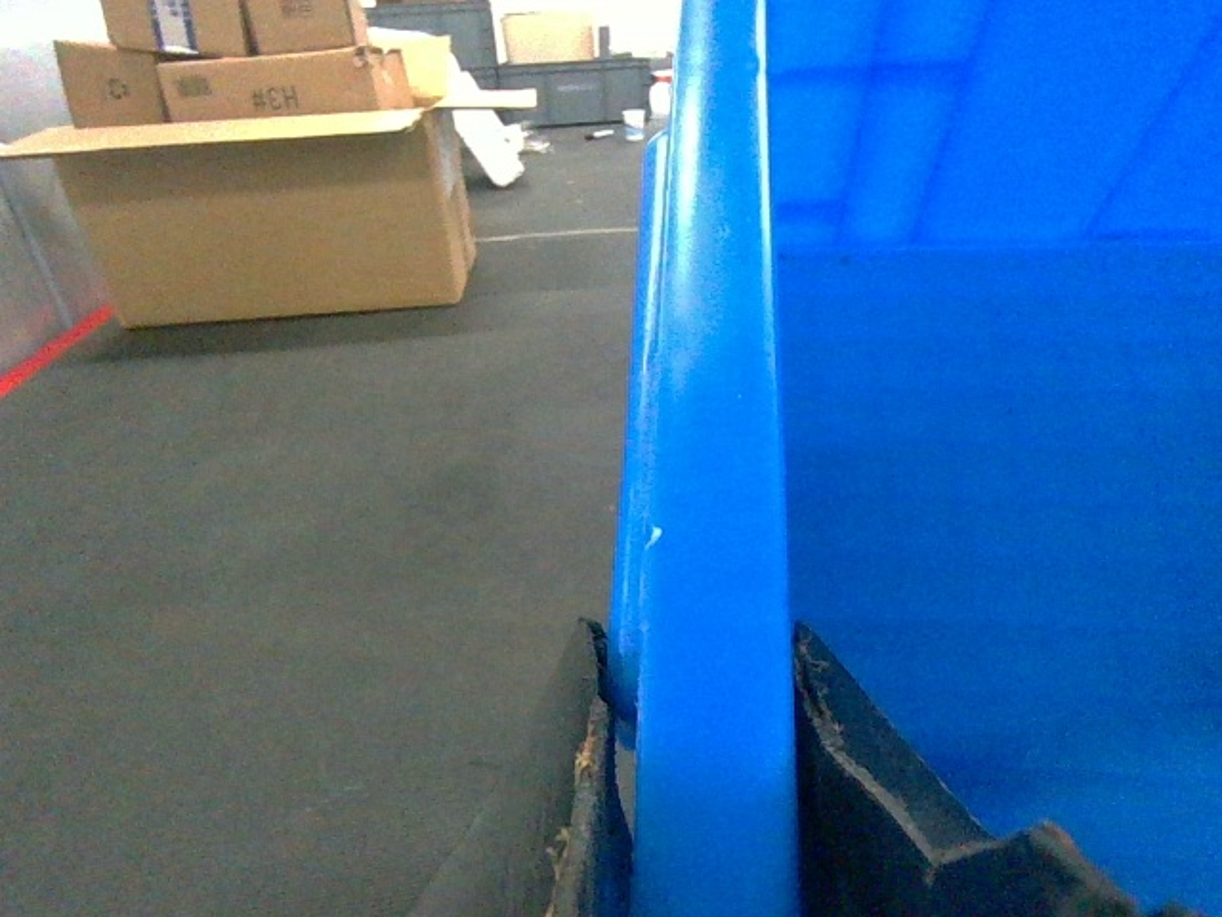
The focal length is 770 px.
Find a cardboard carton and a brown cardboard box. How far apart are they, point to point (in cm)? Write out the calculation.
Cardboard carton: pixel (210, 37), depth ≈ 94.2 cm
Brown cardboard box: pixel (111, 86), depth ≈ 95.0 cm
Gap across the image ≈ 13.9 cm
Depth gap = 95.0 − 94.2 = 0.8 cm
Straight-line distance = √(gap across the image² + depth gap²) = √(13.9² + 0.8²) = 13.9 cm
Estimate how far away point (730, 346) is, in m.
0.09
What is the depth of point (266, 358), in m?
0.94
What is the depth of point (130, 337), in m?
1.02
